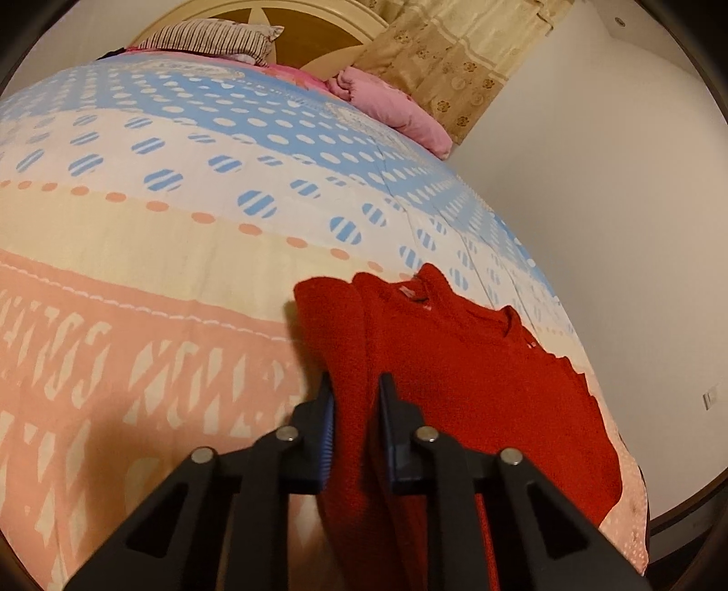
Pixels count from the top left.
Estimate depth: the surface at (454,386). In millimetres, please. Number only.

133

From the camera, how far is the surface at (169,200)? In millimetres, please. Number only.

135

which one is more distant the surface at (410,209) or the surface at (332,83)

surface at (332,83)

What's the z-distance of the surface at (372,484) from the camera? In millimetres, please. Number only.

85

